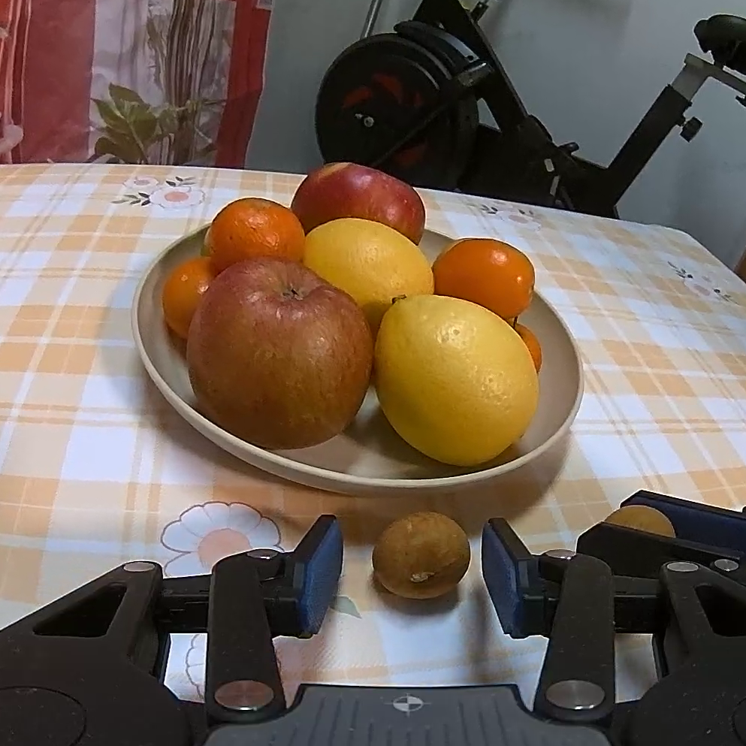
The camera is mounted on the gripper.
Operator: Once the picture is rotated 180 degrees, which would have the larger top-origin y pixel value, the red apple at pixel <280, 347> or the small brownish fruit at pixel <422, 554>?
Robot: the red apple
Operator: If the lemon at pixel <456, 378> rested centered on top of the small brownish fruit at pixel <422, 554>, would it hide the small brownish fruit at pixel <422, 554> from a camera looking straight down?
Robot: yes
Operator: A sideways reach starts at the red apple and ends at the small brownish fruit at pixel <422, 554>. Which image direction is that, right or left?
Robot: right
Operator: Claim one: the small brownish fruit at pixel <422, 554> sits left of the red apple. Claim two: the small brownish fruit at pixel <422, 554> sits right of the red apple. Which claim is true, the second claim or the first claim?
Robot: the second claim
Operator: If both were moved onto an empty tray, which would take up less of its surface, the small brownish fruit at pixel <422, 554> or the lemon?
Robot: the small brownish fruit
